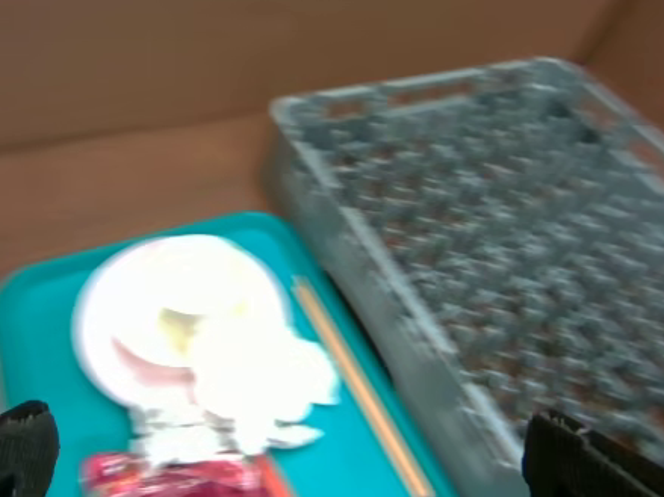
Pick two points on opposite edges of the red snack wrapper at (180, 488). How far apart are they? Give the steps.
Real size ≈ 12.7 cm
Opposite edges: (85, 488), (263, 488)
Apparent size = 263 - 85 = 178 px
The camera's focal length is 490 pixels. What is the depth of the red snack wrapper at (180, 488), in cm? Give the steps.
Depth = focal length * real size / apparent size = 490 * 12.7 / 178 = 35.0 cm
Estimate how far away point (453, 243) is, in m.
0.573
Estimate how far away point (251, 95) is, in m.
0.655
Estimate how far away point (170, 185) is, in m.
0.575
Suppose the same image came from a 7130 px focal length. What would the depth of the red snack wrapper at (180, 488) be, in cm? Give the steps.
Depth = focal length * real size / apparent size = 7130 * 12.7 / 178 = 508.7 cm
